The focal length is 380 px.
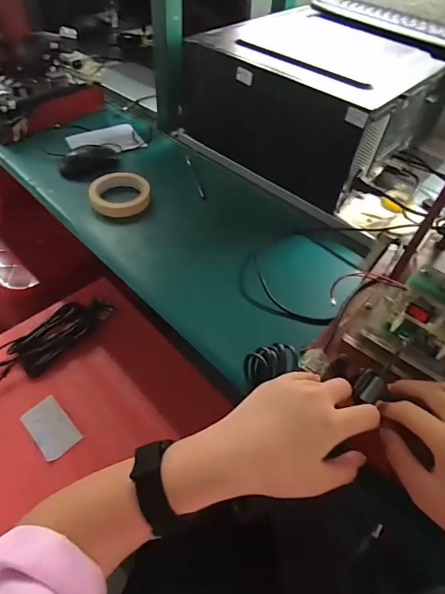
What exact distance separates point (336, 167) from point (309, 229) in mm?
150

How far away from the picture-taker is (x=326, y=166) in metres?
0.693

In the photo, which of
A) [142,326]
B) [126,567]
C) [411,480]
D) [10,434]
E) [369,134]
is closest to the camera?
[411,480]

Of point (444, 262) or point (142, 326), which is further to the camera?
point (142, 326)

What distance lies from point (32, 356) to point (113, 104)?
0.582 meters

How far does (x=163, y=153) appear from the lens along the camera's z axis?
74.3cm

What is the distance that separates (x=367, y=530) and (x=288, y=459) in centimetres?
49.9

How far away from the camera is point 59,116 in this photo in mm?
773

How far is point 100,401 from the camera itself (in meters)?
0.675

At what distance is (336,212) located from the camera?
24.56 inches

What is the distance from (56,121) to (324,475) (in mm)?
822

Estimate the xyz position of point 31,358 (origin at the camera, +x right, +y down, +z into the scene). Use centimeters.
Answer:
(-35.0, 10.8, 69.0)

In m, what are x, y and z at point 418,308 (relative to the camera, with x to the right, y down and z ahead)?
(0.177, 0.008, 0.352)

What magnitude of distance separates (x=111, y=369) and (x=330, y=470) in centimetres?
50.4

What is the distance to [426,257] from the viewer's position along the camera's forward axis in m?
0.424

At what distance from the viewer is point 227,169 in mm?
710

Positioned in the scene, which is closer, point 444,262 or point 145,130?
point 444,262

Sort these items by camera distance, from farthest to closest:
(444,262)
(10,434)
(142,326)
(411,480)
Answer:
(142,326)
(10,434)
(444,262)
(411,480)

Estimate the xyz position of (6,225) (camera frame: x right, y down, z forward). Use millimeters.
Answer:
(-598, -203, 1013)

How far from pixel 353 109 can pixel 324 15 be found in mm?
370

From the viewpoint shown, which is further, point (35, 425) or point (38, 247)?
point (38, 247)

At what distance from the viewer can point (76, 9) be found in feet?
3.248

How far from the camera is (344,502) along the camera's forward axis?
0.686 metres
